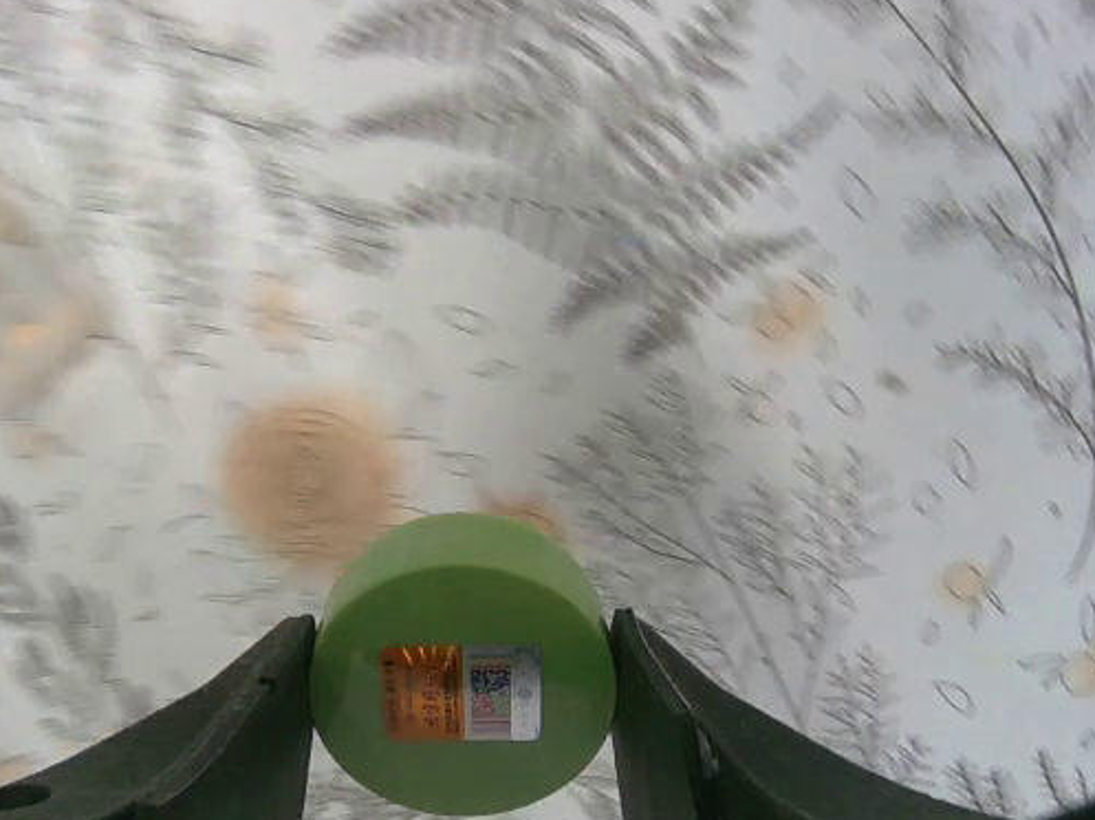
How broad is the green pill bottle? [mm] Just the number.
Answer: 46
